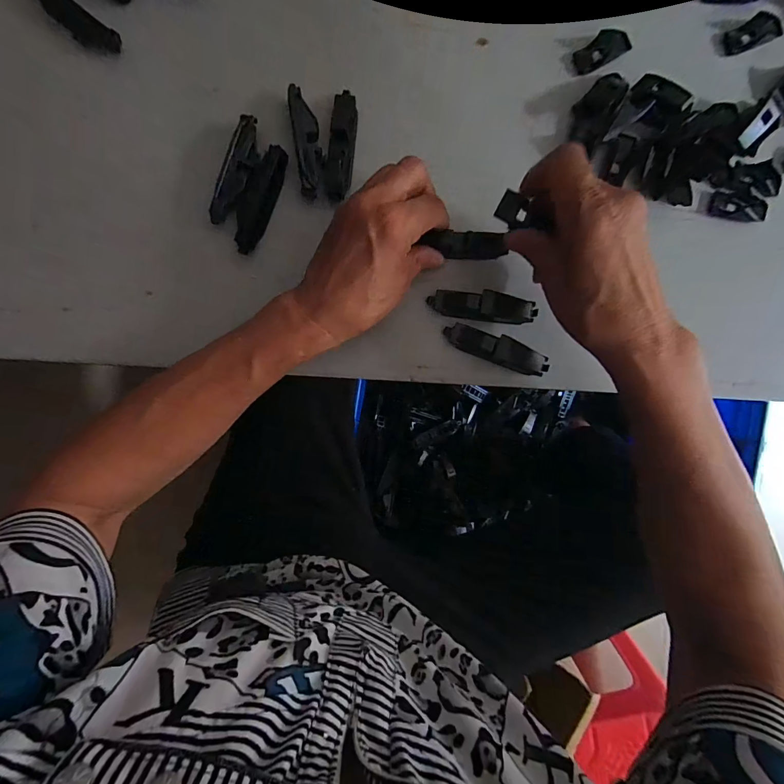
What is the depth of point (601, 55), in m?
0.298
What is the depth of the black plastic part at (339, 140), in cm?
29.5
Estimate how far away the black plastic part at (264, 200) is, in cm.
29.4
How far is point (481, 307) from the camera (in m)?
0.292
